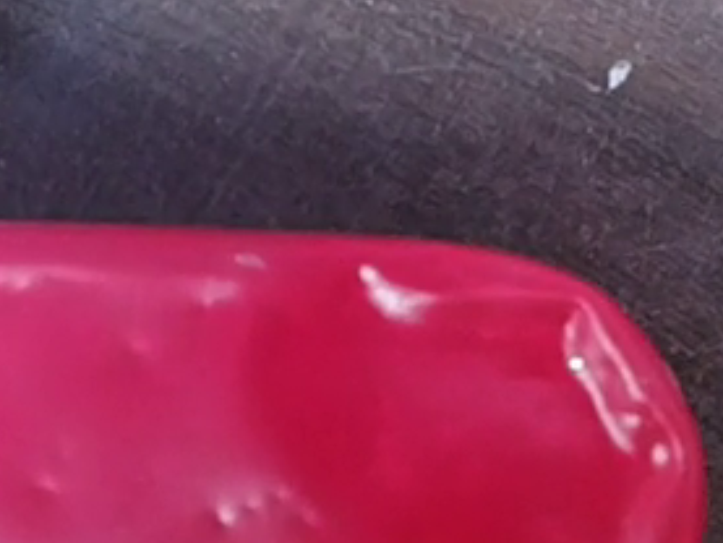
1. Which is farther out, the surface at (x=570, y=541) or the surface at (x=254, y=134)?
The more distant is the surface at (x=254, y=134).
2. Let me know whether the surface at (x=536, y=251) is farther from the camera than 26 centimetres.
no
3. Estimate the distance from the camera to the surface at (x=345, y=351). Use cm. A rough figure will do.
About 8 centimetres from the camera.
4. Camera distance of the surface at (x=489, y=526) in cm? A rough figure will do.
Around 7 centimetres.
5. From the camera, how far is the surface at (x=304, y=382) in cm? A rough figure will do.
Estimated at 8 centimetres.
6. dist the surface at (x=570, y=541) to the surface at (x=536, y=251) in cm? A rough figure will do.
Roughly 8 centimetres.
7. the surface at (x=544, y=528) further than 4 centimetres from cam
yes
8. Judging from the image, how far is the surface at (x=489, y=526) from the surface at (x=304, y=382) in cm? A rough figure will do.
Looks like 2 centimetres.
